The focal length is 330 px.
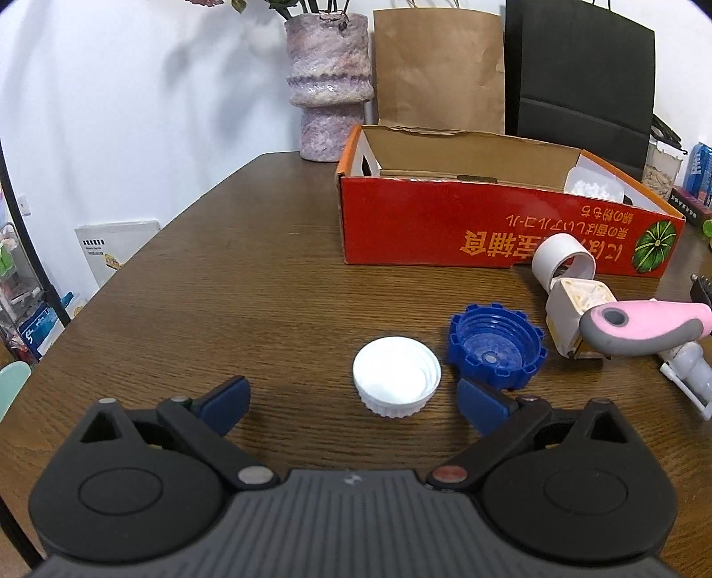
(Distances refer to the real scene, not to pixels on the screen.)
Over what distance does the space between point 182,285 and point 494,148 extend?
0.405 metres

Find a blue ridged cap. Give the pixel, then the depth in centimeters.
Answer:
(496,349), 16.5 centimeters

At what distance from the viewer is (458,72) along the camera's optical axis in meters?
0.403

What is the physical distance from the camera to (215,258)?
10.81 inches

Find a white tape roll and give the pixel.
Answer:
(563, 265)

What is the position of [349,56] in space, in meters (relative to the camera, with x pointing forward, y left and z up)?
(0.381, 0.008, 0.340)

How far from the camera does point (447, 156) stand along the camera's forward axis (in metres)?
0.402

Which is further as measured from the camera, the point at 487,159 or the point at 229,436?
the point at 487,159

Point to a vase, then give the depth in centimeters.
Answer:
(329,85), 40.1 centimeters

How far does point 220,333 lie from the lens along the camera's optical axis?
20.0 centimetres

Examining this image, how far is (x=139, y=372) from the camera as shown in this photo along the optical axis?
0.173 metres

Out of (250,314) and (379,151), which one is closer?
(250,314)

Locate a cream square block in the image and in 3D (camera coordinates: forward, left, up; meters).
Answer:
(574, 311), at (0.159, -0.125, -0.008)

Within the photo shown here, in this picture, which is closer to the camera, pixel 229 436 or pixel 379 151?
pixel 229 436

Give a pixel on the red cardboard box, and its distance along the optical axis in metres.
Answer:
(490, 236), 0.226 metres

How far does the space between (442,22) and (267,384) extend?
21.22 inches

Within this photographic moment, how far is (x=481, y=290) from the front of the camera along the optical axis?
225 millimetres

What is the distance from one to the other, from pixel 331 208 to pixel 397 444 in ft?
0.858

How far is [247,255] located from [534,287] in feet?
0.770

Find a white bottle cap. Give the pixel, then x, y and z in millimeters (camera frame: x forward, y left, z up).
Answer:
(396, 383), at (148, -19, -39)

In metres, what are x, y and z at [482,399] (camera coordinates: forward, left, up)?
(0.115, -0.048, -0.039)

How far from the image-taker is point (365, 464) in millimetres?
133

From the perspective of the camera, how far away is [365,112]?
524 millimetres
